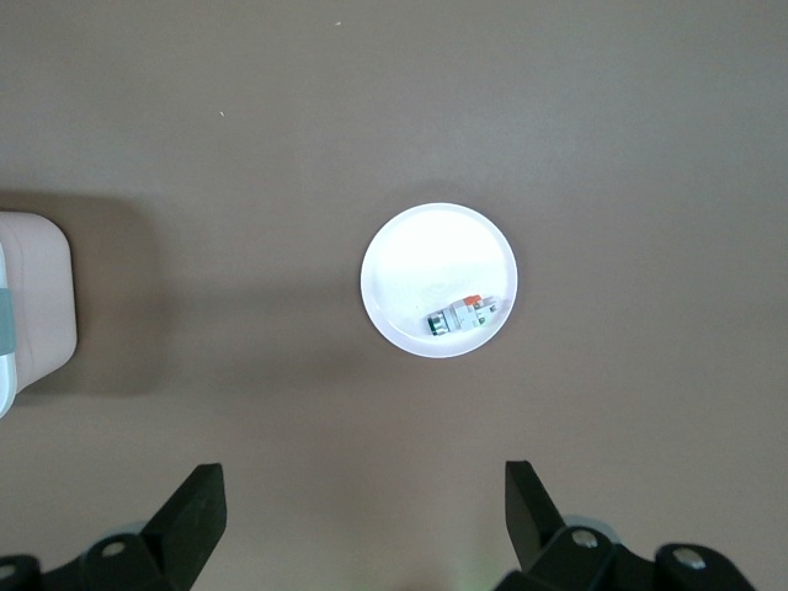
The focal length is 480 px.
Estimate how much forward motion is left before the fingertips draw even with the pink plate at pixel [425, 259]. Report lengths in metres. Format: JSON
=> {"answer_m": 0.413}
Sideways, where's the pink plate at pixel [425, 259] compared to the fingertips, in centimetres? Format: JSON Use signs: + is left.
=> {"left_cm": -4.8}
